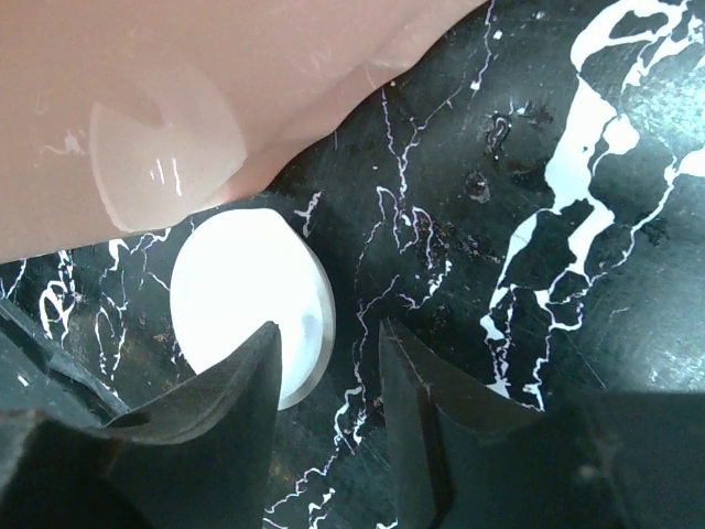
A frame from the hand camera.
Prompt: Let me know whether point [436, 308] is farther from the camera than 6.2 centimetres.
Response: Yep

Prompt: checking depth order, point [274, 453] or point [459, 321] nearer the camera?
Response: It looks like point [459, 321] is nearer.

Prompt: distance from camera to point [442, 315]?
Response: Around 14.5 centimetres.

